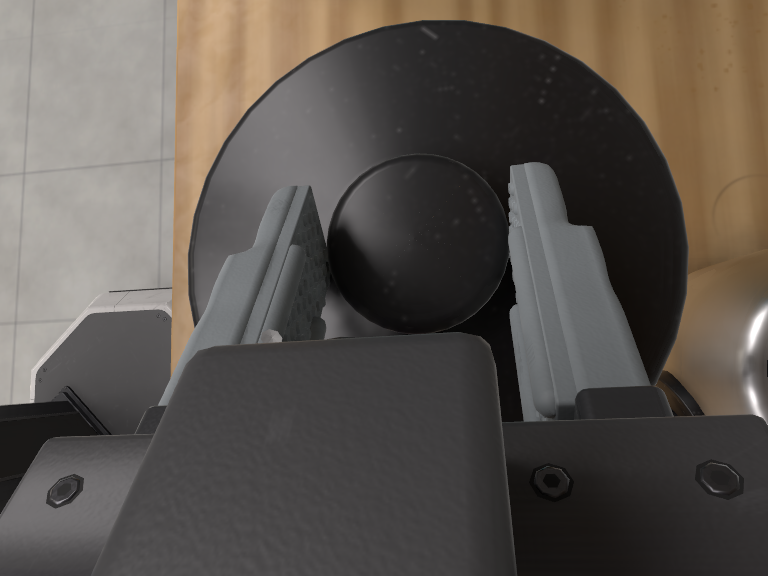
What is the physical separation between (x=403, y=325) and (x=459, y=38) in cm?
9.0

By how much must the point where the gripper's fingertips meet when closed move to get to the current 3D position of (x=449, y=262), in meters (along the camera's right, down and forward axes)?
(0.009, 0.012, -0.004)

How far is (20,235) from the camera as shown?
60.50 inches

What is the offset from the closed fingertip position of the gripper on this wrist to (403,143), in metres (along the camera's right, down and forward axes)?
(-0.002, -0.025, 0.016)

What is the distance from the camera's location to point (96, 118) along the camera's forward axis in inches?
61.02

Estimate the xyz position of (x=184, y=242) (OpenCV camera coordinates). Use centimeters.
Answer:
(-18.1, -4.1, 53.0)

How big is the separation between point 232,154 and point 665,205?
0.422ft

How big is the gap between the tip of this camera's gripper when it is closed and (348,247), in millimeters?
19

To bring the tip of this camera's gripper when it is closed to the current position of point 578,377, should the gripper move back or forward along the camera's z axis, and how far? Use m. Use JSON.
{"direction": "back", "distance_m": 0.068}

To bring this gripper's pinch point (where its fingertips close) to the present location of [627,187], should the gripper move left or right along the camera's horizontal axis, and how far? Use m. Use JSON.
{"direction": "right", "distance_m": 0.060}

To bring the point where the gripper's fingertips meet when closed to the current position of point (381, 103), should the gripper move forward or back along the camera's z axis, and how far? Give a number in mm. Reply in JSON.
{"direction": "forward", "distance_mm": 20}

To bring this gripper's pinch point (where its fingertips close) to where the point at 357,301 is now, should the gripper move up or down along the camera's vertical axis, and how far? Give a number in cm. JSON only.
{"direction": "down", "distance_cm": 2.2}

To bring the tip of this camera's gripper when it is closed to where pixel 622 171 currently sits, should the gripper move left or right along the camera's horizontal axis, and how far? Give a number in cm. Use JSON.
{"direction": "right", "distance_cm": 5.8}

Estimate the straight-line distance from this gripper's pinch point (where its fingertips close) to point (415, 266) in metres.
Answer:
0.013

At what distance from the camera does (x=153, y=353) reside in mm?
1164

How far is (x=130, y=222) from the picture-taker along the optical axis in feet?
4.893

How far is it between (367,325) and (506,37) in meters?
0.095

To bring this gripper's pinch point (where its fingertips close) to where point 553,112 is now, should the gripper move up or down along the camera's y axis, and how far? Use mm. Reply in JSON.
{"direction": "up", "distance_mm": 32}

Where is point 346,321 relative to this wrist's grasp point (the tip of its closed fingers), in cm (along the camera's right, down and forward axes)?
(-1.9, 2.8, 1.1)

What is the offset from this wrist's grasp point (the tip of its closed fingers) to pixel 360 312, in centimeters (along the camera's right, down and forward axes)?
(-1.4, 2.5, 0.0)
